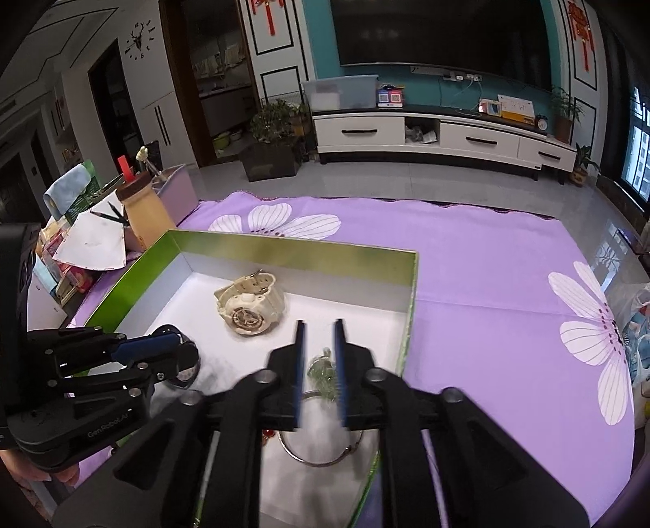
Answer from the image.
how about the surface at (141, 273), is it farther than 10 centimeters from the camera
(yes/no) yes
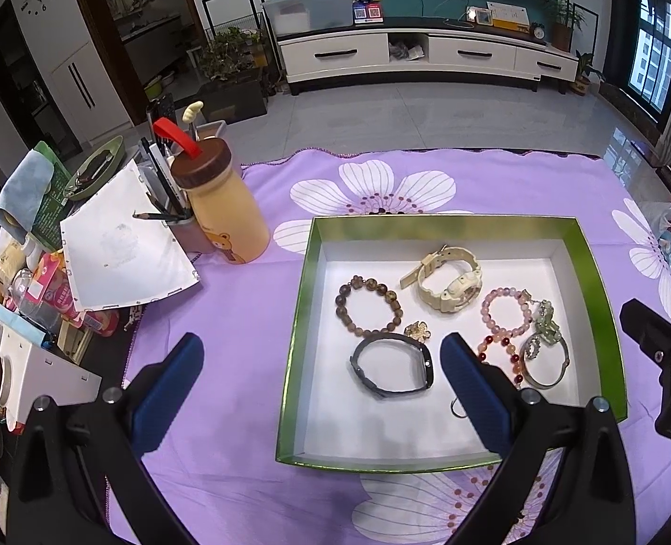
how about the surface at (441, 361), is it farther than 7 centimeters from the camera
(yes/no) yes
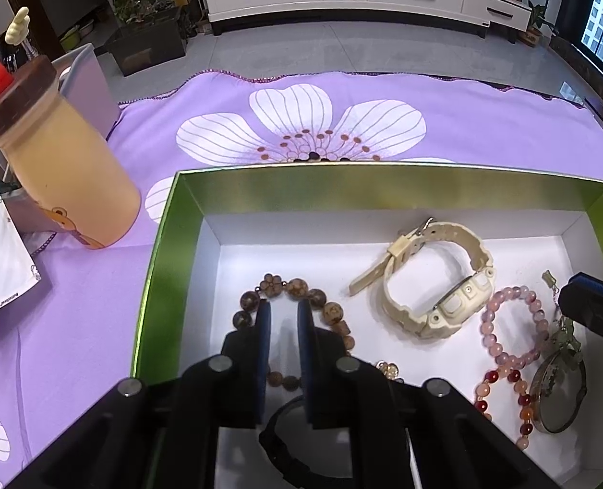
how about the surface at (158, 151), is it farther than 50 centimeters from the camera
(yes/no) no
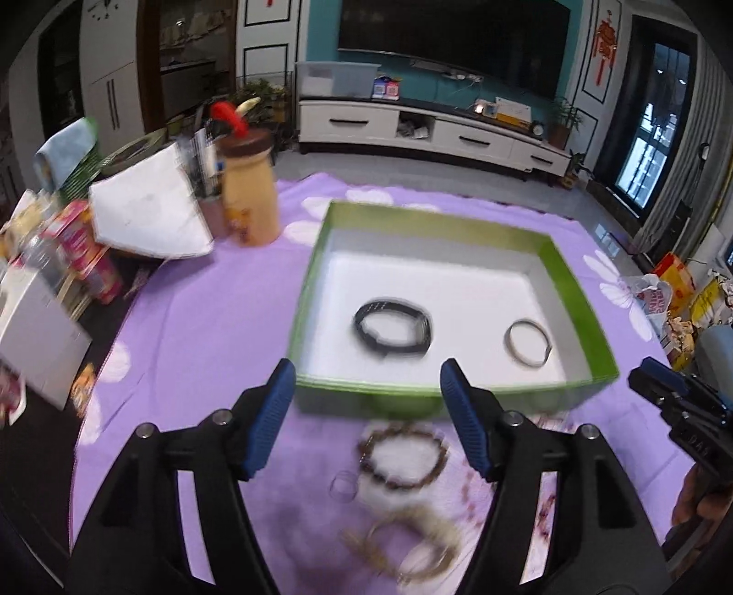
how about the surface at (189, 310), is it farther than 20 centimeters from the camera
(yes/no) yes
